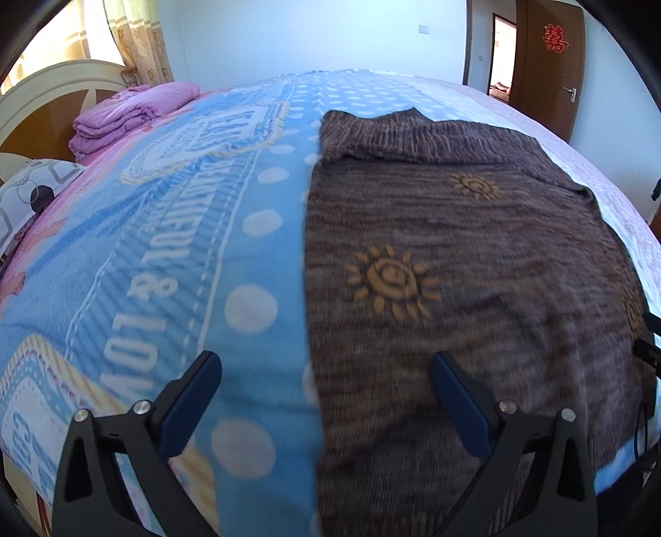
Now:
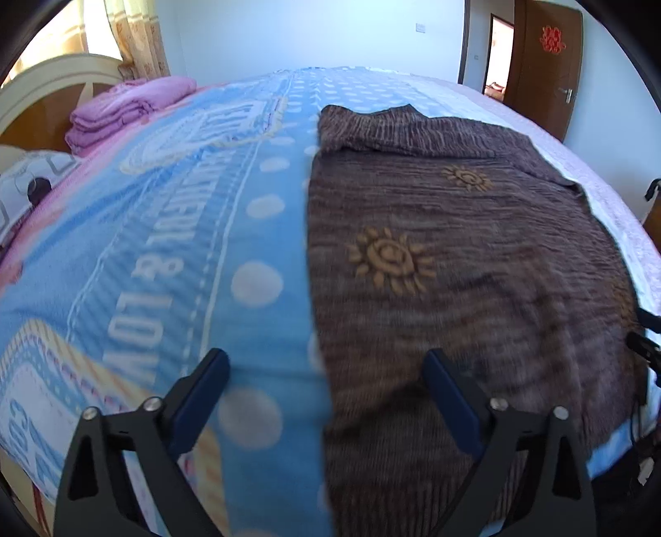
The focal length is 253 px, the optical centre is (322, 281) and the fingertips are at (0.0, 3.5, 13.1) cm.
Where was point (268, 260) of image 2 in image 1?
[263, 282]
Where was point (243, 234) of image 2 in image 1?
[238, 253]
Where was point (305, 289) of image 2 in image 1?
[300, 314]
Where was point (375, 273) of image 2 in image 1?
[375, 297]
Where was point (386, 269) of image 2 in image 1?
[386, 293]
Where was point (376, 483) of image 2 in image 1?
[369, 515]
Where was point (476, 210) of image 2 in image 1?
[485, 222]
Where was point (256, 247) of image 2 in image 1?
[252, 268]
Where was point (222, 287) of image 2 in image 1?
[215, 311]
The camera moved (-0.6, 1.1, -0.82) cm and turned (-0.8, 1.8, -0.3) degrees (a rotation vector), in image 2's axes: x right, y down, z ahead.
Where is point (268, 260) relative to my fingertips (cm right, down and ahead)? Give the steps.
In image 1: (263, 282)
Lens distortion: small
With the camera's turn undone = (263, 282) rotated by (0.8, -1.8, 0.3) degrees = (255, 278)
Disparity in y = 278 − 260 = 18 px
Pixels from centre = 278 − 281 = -3 px
Depth = (focal length × move down − pixels from centre × move ahead) ÷ disparity = (253 × 1.1 − (-3) × (-0.82)) ÷ 18 = (278.3 − 2.46) ÷ 18 = 275.84 ÷ 18 = 15.3 cm
Right of the camera = (x − centre x) × depth ÷ focal length = (268 − 322) × 15.3 ÷ 253 = -3.3 cm
Down from the camera = (y − centre y) × depth ÷ focal length = (260 − 281) × 15.3 ÷ 253 = -1.3 cm
From the fingertips = (right, down, depth) − fingertips = (-3.3, -1.3, 15.3) − (0.0, 3.5, 13.1) = (-3.3, -4.8, 2.2) cm
Between the fingers? no
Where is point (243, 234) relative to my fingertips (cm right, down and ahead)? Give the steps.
In image 1: (238, 253)
Lens distortion: small
With the camera's turn undone = (238, 253) rotated by (0.8, -1.8, 0.3) degrees = (229, 249)
Disparity in y = 249 − 234 = 15 px
Pixels from centre = 249 − 281 = -32 px
Depth = (focal length × move down − pixels from centre × move ahead) ÷ disparity = (253 × 1.1 − (-32) × (-0.82)) ÷ 15 = (278.3 − 26.24) ÷ 15 = 252.06 ÷ 15 = 16.8 cm
Right of the camera ≈ -5.6 cm
Down from the camera ≈ -3.2 cm
From the fingertips = (right, down, depth) − fingertips = (-5.6, -3.2, 16.8) − (0.0, 3.5, 13.1) = (-5.6, -6.7, 3.7) cm
Between the fingers? no
